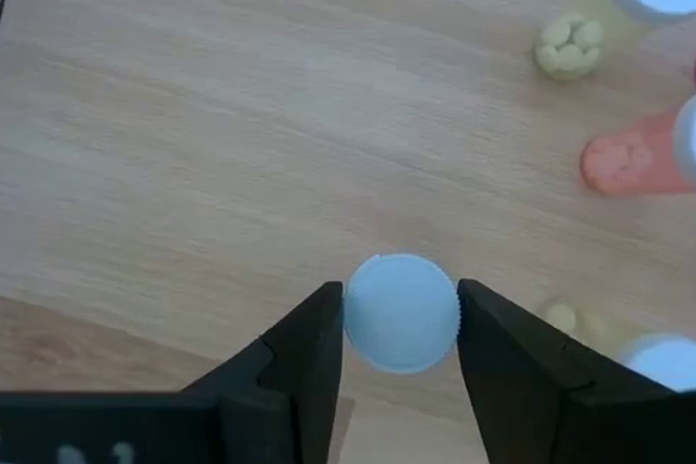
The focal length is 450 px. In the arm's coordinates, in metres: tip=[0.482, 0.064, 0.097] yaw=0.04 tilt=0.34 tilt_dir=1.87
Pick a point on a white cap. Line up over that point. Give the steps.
White cap: pixel (402, 305)
Spot straight below the gripper: (397, 300)
Gap right in the picture ~ 0.001 m
Gap up in the picture ~ 0.002 m
Picture right, in the arm's axes = (cos(yaw), sin(yaw)) = (cos(0.04), sin(0.04)) = (0.999, 0.040)
Picture up, in the arm's axes = (-sin(yaw), cos(yaw)) = (-0.040, 0.999)
Move = gap right * picture right + gap up * picture up = 0.001 * (0.999, 0.040) + 0.002 * (-0.040, 0.999) = (0.001, 0.002) m
Goal = tip + move = (0.482, 0.064) + (0.001, 0.002) = (0.483, 0.066) m
Length of the move = sqrt(0.001**2 + 0.002**2) = 0.002 m
Lined up before the move (within 0.02 m)? 0.002 < 0.02, so yes
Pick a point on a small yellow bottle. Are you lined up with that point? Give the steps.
Small yellow bottle: pixel (634, 0)
Spot straight below the gripper: (397, 300)
Gap right in the picture ~ 0.052 m
Gap up in the picture ~ 0.068 m
Picture right, in the arm's axes = (cos(yaw), sin(yaw)) = (cos(0.04), sin(0.04)) = (0.999, 0.040)
Picture up, in the arm's axes = (-sin(yaw), cos(yaw)) = (-0.040, 0.999)
Move = gap right * picture right + gap up * picture up = 0.052 * (0.999, 0.040) + 0.068 * (-0.040, 0.999) = (0.049, 0.070) m
Goal = tip + move = (0.482, 0.064) + (0.049, 0.070) = (0.531, 0.134) m
Length of the move = sqrt(0.049**2 + 0.070**2) = 0.085 m
Lined up (within 0.02 m)? 0.085 >= 0.02, so no
